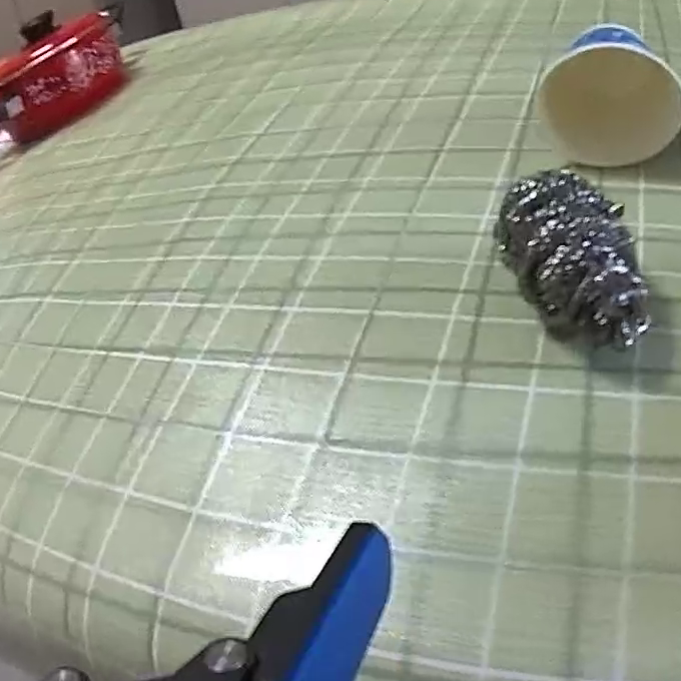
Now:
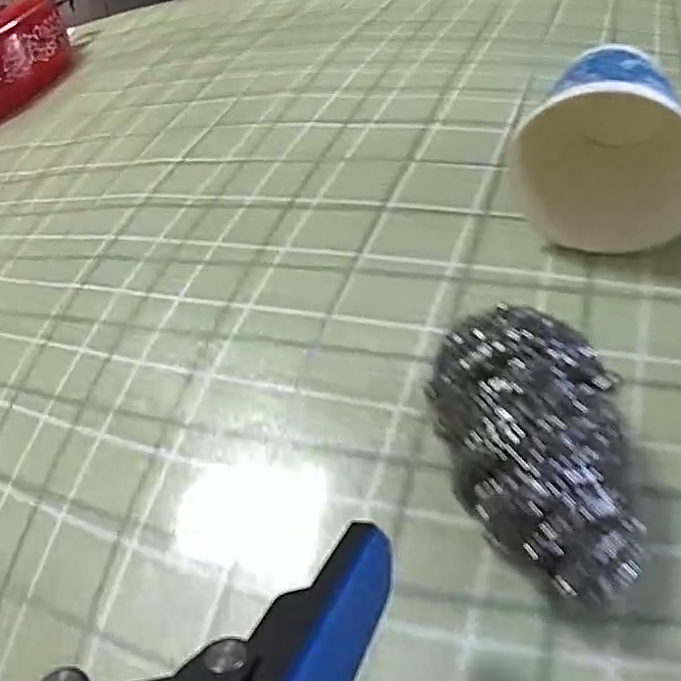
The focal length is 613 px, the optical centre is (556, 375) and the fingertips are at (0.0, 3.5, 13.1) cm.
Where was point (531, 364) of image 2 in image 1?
[565, 201]
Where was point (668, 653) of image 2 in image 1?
[677, 390]
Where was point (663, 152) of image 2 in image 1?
[648, 95]
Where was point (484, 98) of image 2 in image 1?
[508, 75]
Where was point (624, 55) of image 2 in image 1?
[613, 30]
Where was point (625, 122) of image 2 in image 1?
[617, 76]
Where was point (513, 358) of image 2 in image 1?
[555, 197]
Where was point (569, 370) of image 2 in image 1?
[594, 205]
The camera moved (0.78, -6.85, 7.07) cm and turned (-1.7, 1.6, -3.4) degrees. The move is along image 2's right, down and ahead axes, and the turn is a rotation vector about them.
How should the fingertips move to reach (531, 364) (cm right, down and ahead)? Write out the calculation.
In image 1: (565, 201)
Lens distortion: small
Corrected for the turn = (565, 201) rotated by (1.7, -1.6, 3.4) degrees = (559, 182)
Parallax in y = 182 - 364 = -182 px
Pixels from centre = 182 - 375 = -193 px
Depth = (focal length * move down - pixels from centre * move ahead) / parallax = (613 * (-6.85) - (-193) * 7.07) / (-182) = (-4199.05 - (-1364.51)) / (-182) = -2834.54 / (-182) = 15.6 cm
Right of the camera = (x - centre x) * depth / focal length = (531 - 556) * 15.6 / 613 = -0.6 cm
Down from the camera = (y - centre y) * depth / focal length = (364 - 375) * 15.6 / 613 = -0.3 cm
From the fingertips = (right, down, depth) - fingertips = (-0.6, -0.3, 15.6) - (0.0, 3.5, 13.1) = (-0.6, -3.8, 2.5) cm
Between the fingers? no
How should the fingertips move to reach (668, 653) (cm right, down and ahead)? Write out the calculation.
In image 1: (677, 390)
Lens distortion: too large to triangulate
Depth ≈ 14.2 cm
Right of the camera ≈ 2.8 cm
Down from the camera ≈ 7.0 cm
From the fingertips = (right, down, depth) - fingertips = (2.8, 7.0, 14.2) - (0.0, 3.5, 13.1) = (2.8, 3.5, 1.1) cm
Between the fingers? no
